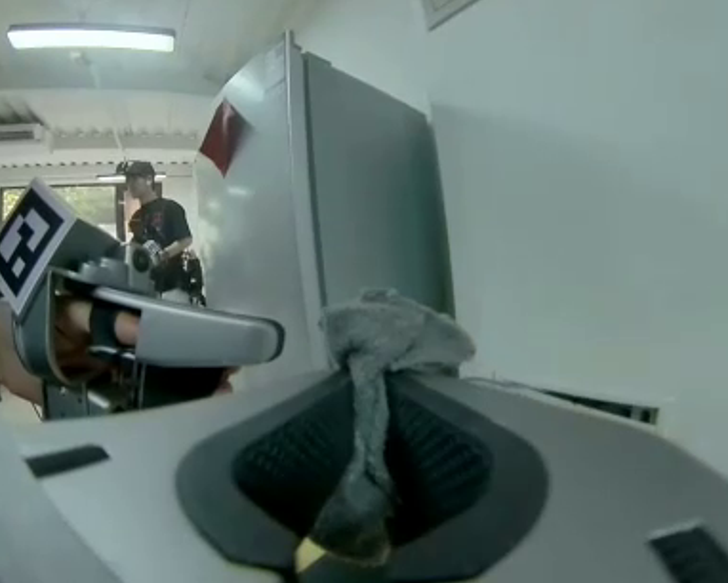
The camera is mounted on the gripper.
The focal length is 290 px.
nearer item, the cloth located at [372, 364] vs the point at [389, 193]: the cloth located at [372, 364]
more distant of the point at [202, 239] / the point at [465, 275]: the point at [202, 239]
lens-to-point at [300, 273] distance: 48.3cm
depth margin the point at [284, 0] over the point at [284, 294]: 91.0cm
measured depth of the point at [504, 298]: 54.0cm
